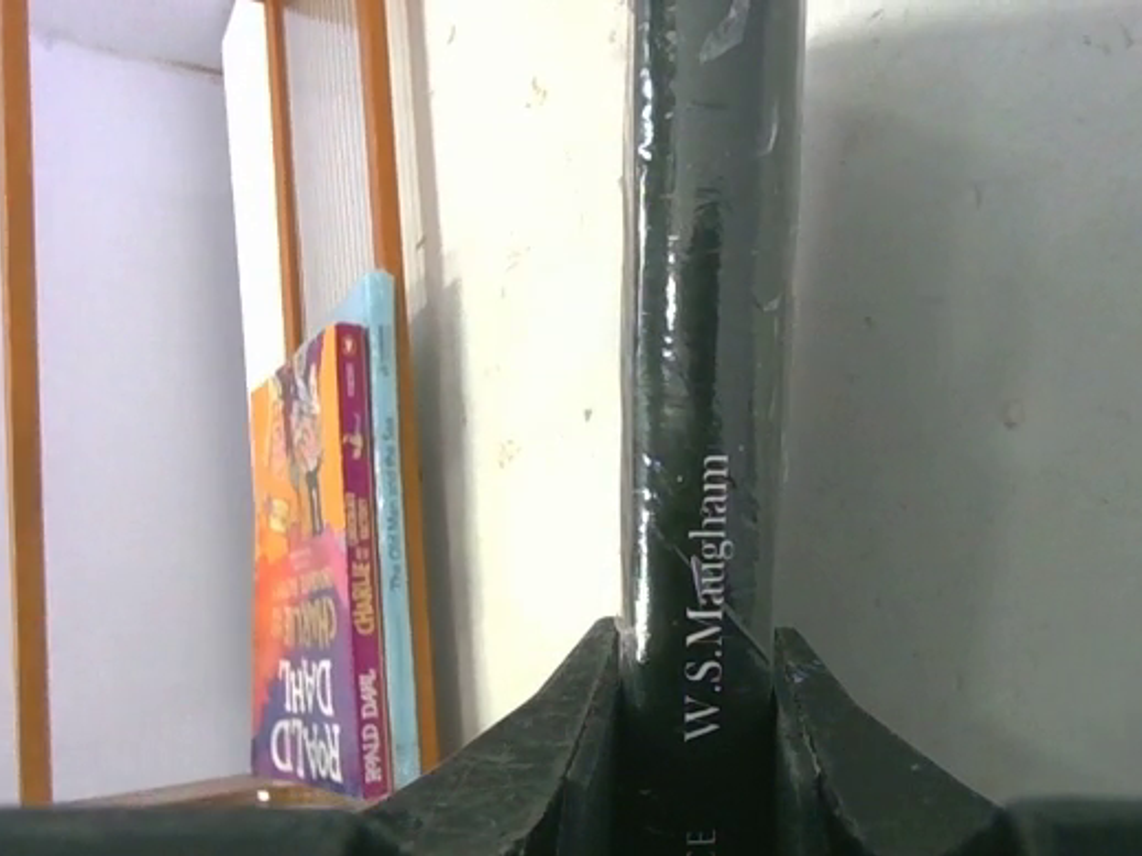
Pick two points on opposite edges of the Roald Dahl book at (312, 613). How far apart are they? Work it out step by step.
Real size ≈ 19.3 cm
Opposite edges: (297, 350), (323, 785)
Size in pixels = √((323 − 297)² + (785 − 350)²) = 436 px
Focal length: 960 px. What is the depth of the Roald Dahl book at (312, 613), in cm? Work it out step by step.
Distance = focal length × real size / size in pixels = 960 × 19.3 / 436 = 42.5 cm
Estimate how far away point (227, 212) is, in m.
0.83
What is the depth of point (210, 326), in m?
0.81
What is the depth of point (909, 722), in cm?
21.3
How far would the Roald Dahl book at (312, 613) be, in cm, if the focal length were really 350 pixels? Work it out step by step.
Distance = focal length × real size / size in pixels = 350 × 19.3 / 436 = 15.5 cm
